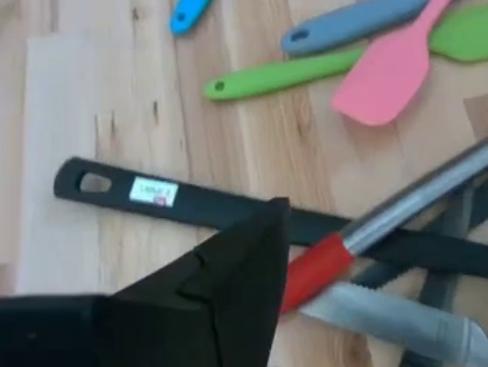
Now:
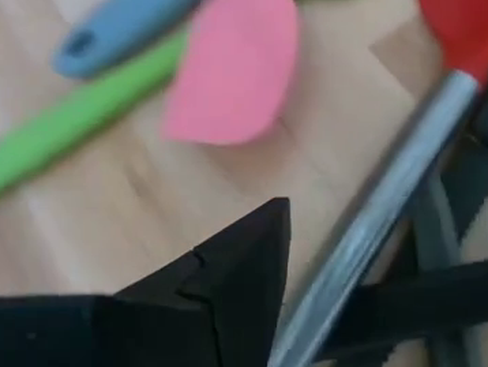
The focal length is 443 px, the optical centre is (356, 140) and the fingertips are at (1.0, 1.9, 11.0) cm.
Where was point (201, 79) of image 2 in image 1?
[360, 82]
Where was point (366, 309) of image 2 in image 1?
[399, 242]
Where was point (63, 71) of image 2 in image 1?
[283, 47]
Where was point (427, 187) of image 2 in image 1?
[462, 191]
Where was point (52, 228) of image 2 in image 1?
[247, 131]
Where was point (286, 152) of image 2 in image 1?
[391, 141]
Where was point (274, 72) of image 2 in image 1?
[403, 94]
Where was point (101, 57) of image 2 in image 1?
[305, 47]
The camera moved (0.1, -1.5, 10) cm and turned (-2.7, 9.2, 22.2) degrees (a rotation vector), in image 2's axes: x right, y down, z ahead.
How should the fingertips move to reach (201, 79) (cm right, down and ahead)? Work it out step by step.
In image 1: (360, 82)
Lens distortion: small
With the camera's turn undone = (360, 82) rotated by (2.7, -9.2, -22.2) degrees = (263, 77)
Disparity in x = 263 − 201 = 62 px
Pixels from centre = 263 − 356 = -93 px
Depth = (focal length × move right − pixels from centre × move ahead) ÷ disparity = (443 × 0.1 − (-93) × 10) ÷ 62 = (44.3 − (-930)) ÷ 62 = 974.3 ÷ 62 = 15.7 cm
Right of the camera = (x − centre x) × depth ÷ focal length = (201 − 356) × 15.7 ÷ 443 = -5.5 cm
Down from the camera = (y − centre y) × depth ÷ focal length = (79 − 140) × 15.7 ÷ 443 = -2.2 cm
From the fingertips = (right, down, depth) − fingertips = (-5.5, -2.2, 15.7) − (1.0, 1.9, 11.0) = (-6.5, -4.1, 4.7) cm
If I closed now, would that point be between the fingertips? no
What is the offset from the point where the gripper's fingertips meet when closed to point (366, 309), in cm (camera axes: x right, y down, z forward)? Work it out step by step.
In image 1: (399, 242)
Lens distortion: small
With the camera's turn undone = (399, 242) rotated by (2.7, -9.2, -22.2) degrees = (360, 210)
Disparity in y = 210 − 309 = -99 px
Pixels from centre = 210 − 140 = 70 px
Depth = (focal length × move down − pixels from centre × move ahead) ÷ disparity = (443 × (-1.5) − 70 × 10) ÷ (-99) = (-664.5 − 700) ÷ (-99) = -1364.5 ÷ (-99) = 13.8 cm
Right of the camera = (x − centre x) × depth ÷ focal length = (366 − 356) × 13.8 ÷ 443 = 0.3 cm
Down from the camera = (y − centre y) × depth ÷ focal length = (309 − 140) × 13.8 ÷ 443 = 5.3 cm
From the fingertips = (right, down, depth) − fingertips = (0.3, 5.3, 13.8) − (1.0, 1.9, 11.0) = (-0.7, 3.4, 2.8) cm
If I closed now, would that point be between the fingertips? no
